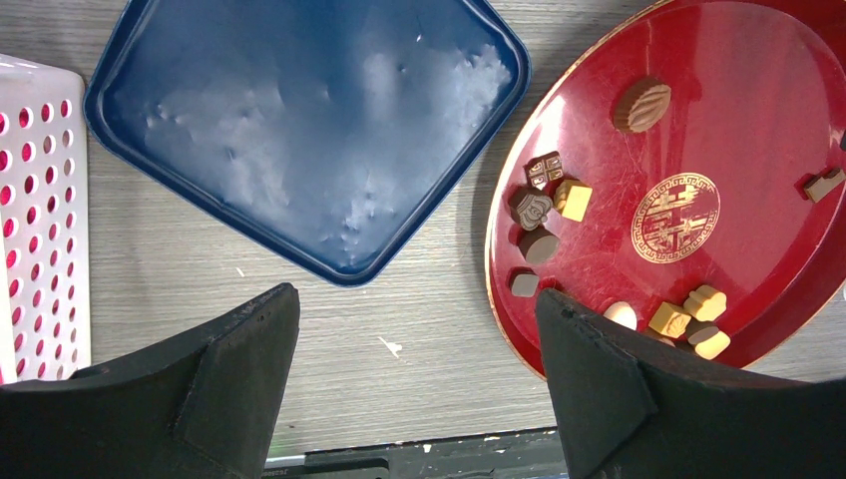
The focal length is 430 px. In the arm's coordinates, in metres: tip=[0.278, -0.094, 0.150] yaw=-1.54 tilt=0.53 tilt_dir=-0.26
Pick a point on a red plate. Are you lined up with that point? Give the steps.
Red plate: pixel (747, 57)
Spot straight below the gripper: (382, 194)
Error right in the picture ≈ 0.236 m
Error up in the picture ≈ 0.084 m
Picture right, in the arm's axes = (cos(yaw), sin(yaw)) = (cos(-1.54), sin(-1.54)) = (0.031, -1.000)
Picture up, in the arm's axes = (-sin(yaw), cos(yaw)) = (1.000, 0.031)
Move = error right × picture right + error up × picture up = 0.236 × (0.031, -1.000) + 0.084 × (1.000, 0.031) = (0.091, -0.233) m
New position = tip + move = (0.278, -0.094) + (0.091, -0.233) = (0.369, -0.327) m
Distance to move = √(0.091² + (-0.233)²) = 0.250 m
Lined up (within 0.02 m)? 0.250 ≥ 0.02, so no
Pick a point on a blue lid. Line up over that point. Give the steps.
Blue lid: pixel (309, 112)
Spot straight below the gripper: (382, 194)
Error right in the picture ≈ -0.040 m
Error up in the picture ≈ 0.051 m
Picture right, in the arm's axes = (cos(yaw), sin(yaw)) = (cos(-1.54), sin(-1.54)) = (0.031, -1.000)
Picture up, in the arm's axes = (-sin(yaw), cos(yaw)) = (1.000, 0.031)
Move = error right × picture right + error up × picture up = -0.040 × (0.031, -1.000) + 0.051 × (1.000, 0.031) = (0.050, 0.042) m
New position = tip + move = (0.278, -0.094) + (0.050, 0.042) = (0.328, -0.052) m
Distance to move = √(0.050² + 0.042²) = 0.065 m
Lined up to begin with (within 0.02 m)? 0.065 ≥ 0.02, so no
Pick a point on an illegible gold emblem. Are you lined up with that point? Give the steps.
Illegible gold emblem: pixel (676, 215)
Spot straight below the gripper: (382, 194)
Error right in the picture ≈ 0.213 m
Error up in the picture ≈ -0.023 m
Picture right, in the arm's axes = (cos(yaw), sin(yaw)) = (cos(-1.54), sin(-1.54)) = (0.031, -1.000)
Picture up, in the arm's axes = (-sin(yaw), cos(yaw)) = (1.000, 0.031)
Move = error right × picture right + error up × picture up = 0.213 × (0.031, -1.000) + (-0.023) × (1.000, 0.031) = (-0.016, -0.214) m
New position = tip + move = (0.278, -0.094) + (-0.016, -0.214) = (0.262, -0.308) m
Distance to move = √((-0.016)² + (-0.214)²) = 0.215 m
Lined up (within 0.02 m)? 0.215 ≥ 0.02, so no
